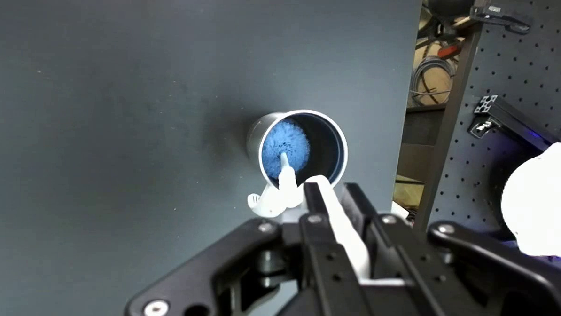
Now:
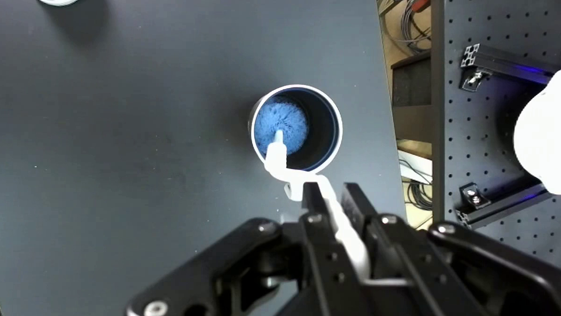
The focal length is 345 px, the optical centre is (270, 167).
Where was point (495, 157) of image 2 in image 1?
[480, 205]
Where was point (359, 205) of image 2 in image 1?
on the gripper
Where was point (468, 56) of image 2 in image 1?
[483, 104]
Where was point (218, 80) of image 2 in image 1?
[253, 50]
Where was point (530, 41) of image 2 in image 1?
[537, 110]
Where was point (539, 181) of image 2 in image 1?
[514, 238]
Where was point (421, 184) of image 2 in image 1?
hidden
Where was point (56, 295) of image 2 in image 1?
[13, 212]
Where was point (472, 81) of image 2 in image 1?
[481, 128]
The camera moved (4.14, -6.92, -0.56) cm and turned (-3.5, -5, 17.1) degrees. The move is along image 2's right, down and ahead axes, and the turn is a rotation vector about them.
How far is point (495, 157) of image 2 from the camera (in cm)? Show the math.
Match in image 1: (480, 205)
Lens distortion: small
Without the rotation = (480, 205) rotated by (3.5, 5, -17.1) degrees = (522, 114)
Disparity in y = 114 - 157 = -43 px
Pixels from centre = 114 - 167 = -53 px
Depth = (focal length × move down - pixels from centre × move ahead) / disparity = (345 × (-6.92) - (-53) × (-0.56)) / (-43) = (-2387.4 - 29.68) / (-43) = -2417.08 / (-43) = 56.2 cm
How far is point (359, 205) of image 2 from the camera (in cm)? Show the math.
Match in image 1: it moves with the camera, so can't triangulate
Estimated depth ≈ 14.3 cm
